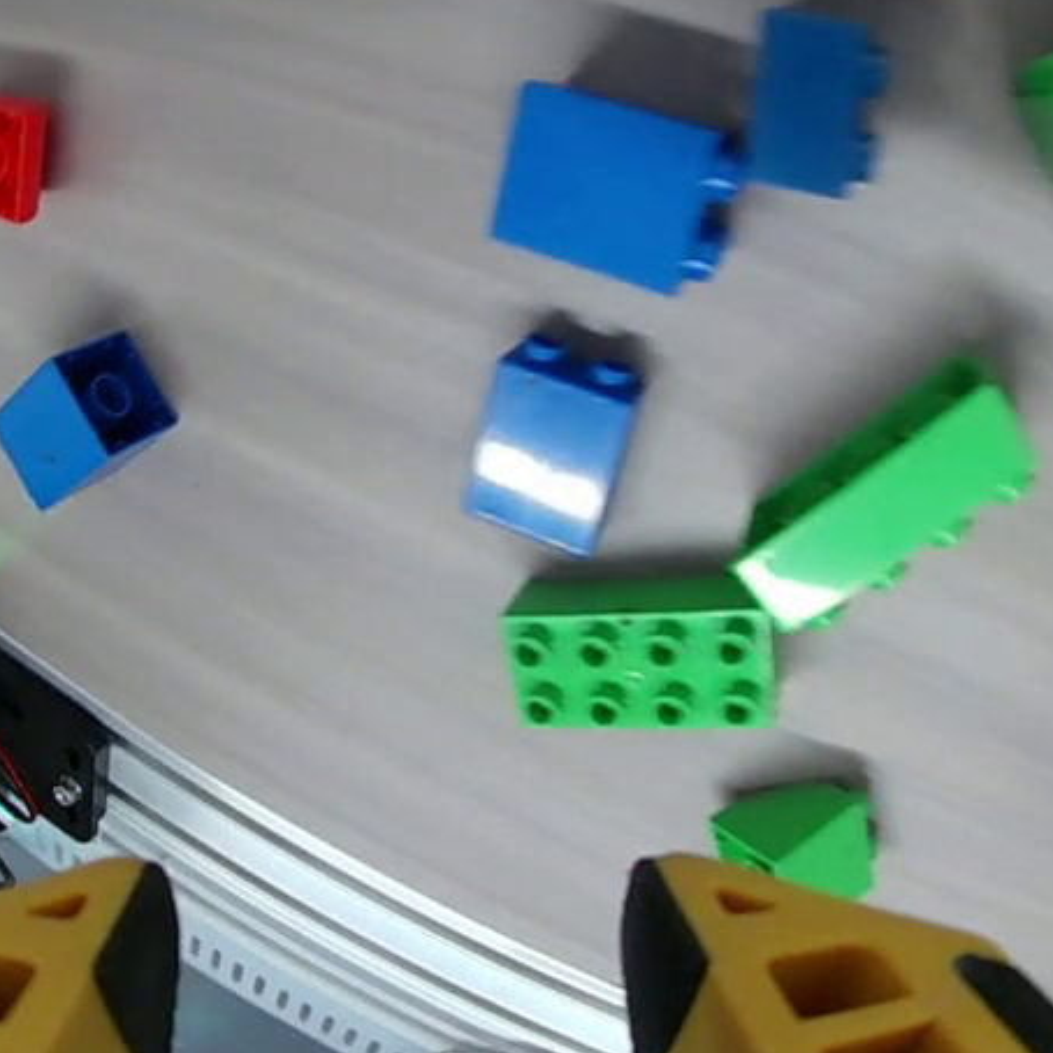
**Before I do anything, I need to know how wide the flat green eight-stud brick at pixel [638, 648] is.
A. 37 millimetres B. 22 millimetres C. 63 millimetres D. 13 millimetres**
A. 37 millimetres

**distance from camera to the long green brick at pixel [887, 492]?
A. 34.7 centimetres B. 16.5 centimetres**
B. 16.5 centimetres

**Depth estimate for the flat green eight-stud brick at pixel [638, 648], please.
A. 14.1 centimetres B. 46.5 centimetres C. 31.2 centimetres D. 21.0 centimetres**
D. 21.0 centimetres

